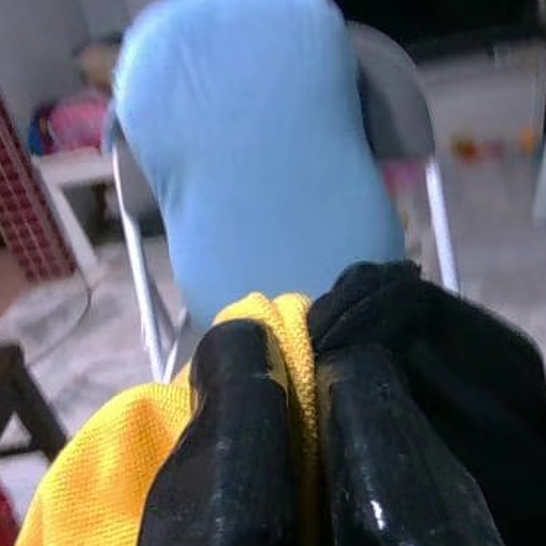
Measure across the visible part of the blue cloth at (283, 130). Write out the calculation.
Actual span ~ 28.8 cm
Edges: (143, 169), (360, 110)
Span in the image = sqrt((360 - 143)**2 + (169 - 110)**2) = 225 px
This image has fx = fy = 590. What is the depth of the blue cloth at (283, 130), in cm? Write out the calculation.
Distance from the camera = focal length * actual span / span in the image = 590 * 28.8 / 225 = 75.5 cm
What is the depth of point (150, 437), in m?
0.101
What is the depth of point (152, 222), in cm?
88.0
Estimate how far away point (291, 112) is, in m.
0.719
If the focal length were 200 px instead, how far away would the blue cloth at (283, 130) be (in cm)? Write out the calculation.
Distance from the camera = focal length * actual span / span in the image = 200 * 28.8 / 225 = 25.6 cm
